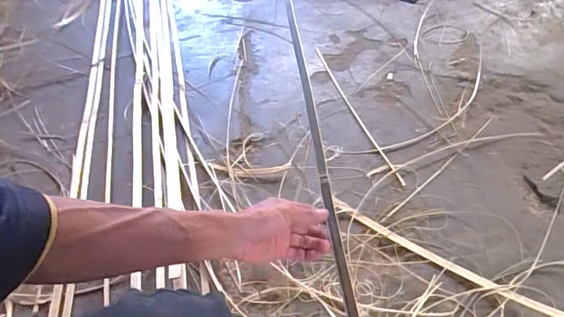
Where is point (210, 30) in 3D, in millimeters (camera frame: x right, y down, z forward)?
(-166, -306, 1092)

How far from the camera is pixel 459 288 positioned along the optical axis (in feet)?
2.03

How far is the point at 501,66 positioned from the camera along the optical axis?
3.103 feet

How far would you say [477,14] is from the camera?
1.07 meters

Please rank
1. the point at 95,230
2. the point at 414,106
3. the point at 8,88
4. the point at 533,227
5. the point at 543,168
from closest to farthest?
1. the point at 95,230
2. the point at 533,227
3. the point at 543,168
4. the point at 414,106
5. the point at 8,88

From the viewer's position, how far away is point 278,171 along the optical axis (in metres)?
0.79

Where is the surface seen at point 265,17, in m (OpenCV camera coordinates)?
(-0.038, -0.347, 1.107)

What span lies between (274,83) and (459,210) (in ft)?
1.55

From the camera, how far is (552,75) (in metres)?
0.91

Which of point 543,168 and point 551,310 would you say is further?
point 543,168

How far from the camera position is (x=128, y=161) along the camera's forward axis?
0.89 metres

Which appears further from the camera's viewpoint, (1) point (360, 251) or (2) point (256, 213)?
(1) point (360, 251)

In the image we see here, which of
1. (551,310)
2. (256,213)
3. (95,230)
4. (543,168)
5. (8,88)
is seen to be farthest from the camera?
(8,88)

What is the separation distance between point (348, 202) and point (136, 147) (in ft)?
1.43

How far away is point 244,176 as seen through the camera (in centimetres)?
79.2

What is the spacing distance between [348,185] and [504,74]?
0.47 m

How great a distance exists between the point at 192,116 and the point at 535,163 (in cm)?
65.5

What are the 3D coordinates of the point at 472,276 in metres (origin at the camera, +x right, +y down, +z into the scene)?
(0.285, 0.177, 0.627)

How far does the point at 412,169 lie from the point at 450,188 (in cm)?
7.5

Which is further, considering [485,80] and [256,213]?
[485,80]

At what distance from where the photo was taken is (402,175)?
30.10 inches

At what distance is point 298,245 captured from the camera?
20.19 inches

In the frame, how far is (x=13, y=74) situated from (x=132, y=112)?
319 mm
